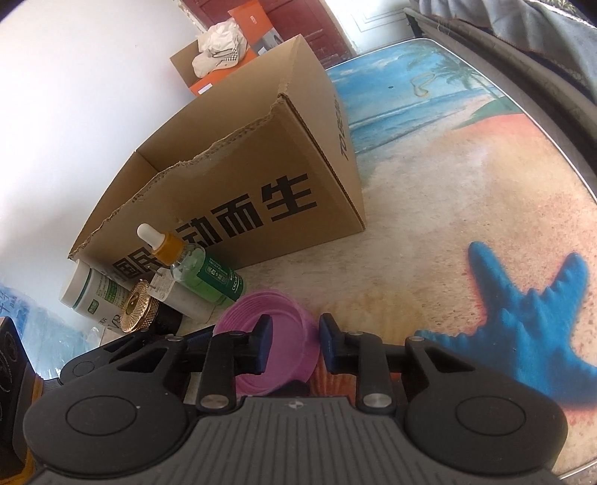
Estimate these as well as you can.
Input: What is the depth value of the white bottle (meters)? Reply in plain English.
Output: The white bottle appears at a camera distance of 0.218 m.
